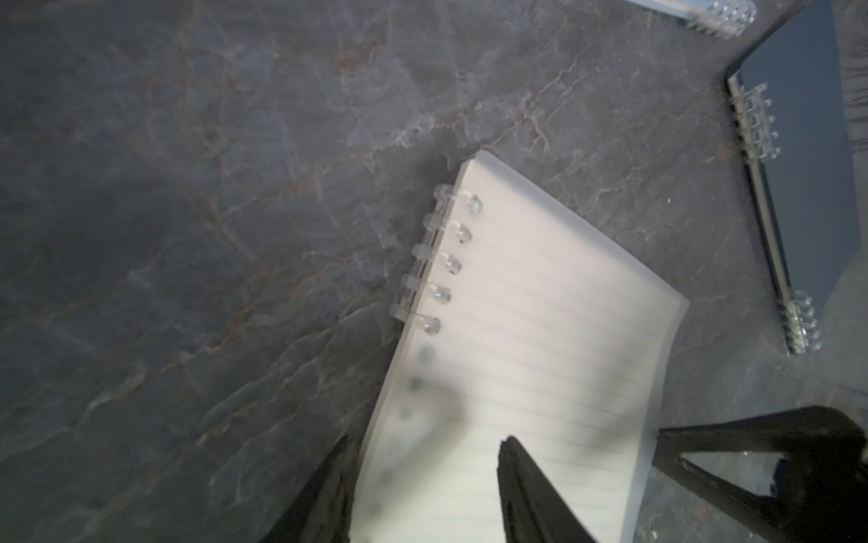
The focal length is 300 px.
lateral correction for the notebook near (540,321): Right
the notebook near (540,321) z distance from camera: 12.3 cm
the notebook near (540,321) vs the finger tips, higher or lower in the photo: Higher
